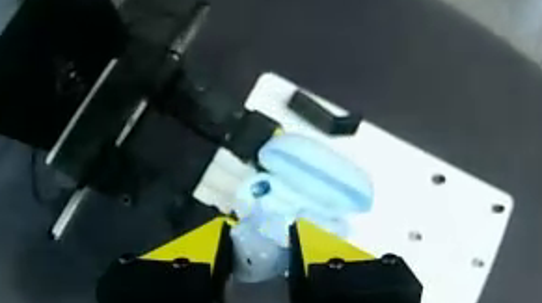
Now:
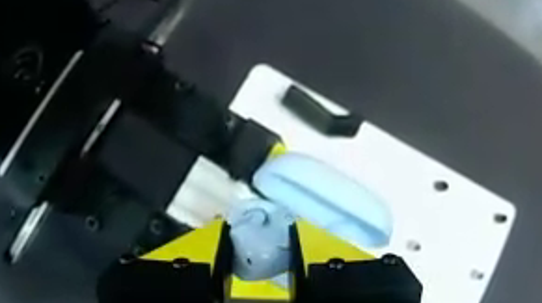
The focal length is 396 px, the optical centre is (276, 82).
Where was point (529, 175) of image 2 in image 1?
[528, 168]
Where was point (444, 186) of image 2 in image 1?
[441, 179]
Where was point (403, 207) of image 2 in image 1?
[401, 199]
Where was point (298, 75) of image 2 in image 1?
[302, 80]
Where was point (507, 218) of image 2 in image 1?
[505, 208]
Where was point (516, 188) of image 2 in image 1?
[513, 180]
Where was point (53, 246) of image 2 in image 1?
[79, 245]
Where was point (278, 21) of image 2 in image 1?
[282, 33]
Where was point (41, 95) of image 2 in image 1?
[83, 94]
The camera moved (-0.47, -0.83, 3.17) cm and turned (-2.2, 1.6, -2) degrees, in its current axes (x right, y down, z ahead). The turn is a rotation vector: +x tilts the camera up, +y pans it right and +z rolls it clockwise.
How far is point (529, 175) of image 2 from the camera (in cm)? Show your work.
Match in image 1: (528, 168)
Lens distortion: too large to triangulate
Depth by eye ≈ 34.0 cm
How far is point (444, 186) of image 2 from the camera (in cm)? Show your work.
Match in image 1: (441, 179)
Lens distortion: too large to triangulate
Depth by eye ≈ 32.1 cm
